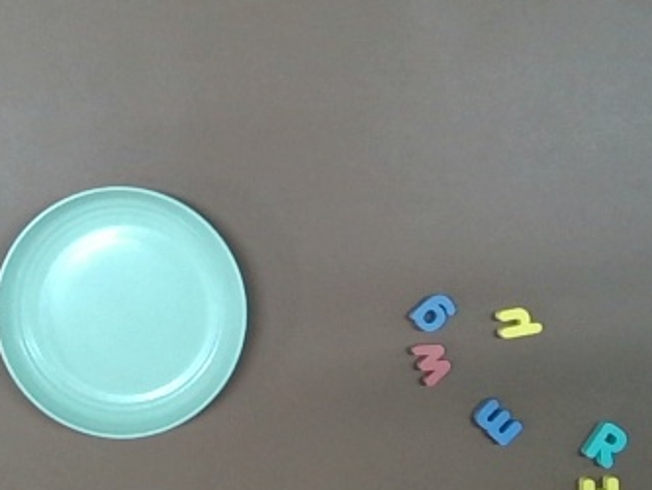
Query: In this wrist photo, which way must the green plate located at x=122, y=293 be shifted sideways to sit at the horizontal centre?
Result: right
Query: Would the green plate located at x=122, y=293 turn out too wide for fingers spreading to 10 cm?
Result: yes
